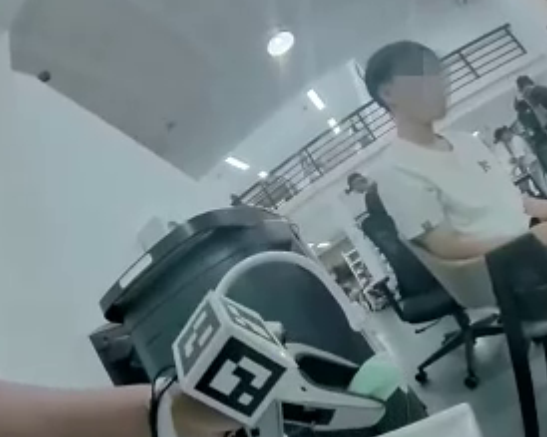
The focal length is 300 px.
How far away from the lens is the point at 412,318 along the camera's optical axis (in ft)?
4.18

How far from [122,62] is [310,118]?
132.87 inches

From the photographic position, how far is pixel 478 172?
73.3cm

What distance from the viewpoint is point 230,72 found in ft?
16.58

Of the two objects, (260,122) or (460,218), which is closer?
(460,218)

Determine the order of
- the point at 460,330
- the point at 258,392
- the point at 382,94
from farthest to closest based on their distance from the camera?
the point at 460,330 > the point at 382,94 > the point at 258,392

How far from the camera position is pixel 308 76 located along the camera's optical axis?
18.328 ft

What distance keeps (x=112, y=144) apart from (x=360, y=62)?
15.787 feet

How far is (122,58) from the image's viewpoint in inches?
166.41

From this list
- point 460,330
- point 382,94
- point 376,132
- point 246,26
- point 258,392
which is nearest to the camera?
point 258,392

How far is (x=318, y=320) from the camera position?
699 millimetres

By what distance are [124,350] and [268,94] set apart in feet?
17.57

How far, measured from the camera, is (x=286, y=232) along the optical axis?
0.80 metres

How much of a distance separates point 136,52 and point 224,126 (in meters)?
2.00

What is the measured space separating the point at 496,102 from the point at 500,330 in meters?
5.04

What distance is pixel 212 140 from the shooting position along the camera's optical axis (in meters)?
5.88

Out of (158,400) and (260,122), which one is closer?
(158,400)

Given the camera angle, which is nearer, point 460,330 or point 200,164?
point 460,330

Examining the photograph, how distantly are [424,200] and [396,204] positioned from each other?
0.07 metres

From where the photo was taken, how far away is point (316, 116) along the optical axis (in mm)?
5943

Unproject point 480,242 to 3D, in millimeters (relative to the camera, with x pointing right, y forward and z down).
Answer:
(457, 581, 34)

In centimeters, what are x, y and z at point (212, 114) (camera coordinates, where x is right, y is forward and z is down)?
(-108.1, 546.9, -184.3)

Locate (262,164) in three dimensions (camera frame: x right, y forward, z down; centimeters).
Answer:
(-23.5, 648.3, -112.6)
